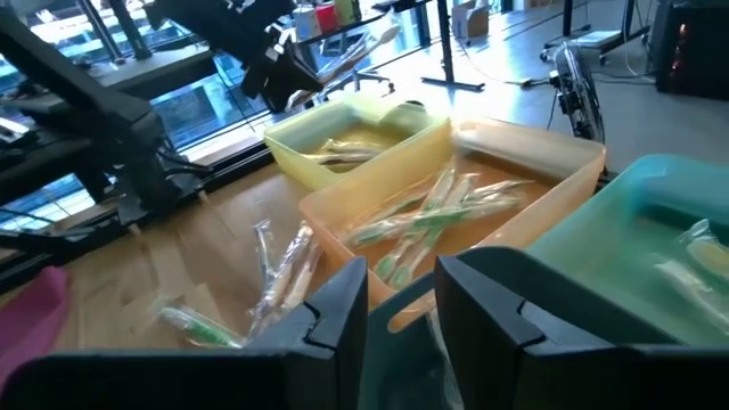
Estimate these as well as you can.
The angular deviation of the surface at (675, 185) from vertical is 9 degrees.
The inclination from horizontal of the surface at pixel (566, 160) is 85 degrees.
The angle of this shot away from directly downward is 57 degrees.
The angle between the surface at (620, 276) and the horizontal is 4 degrees.
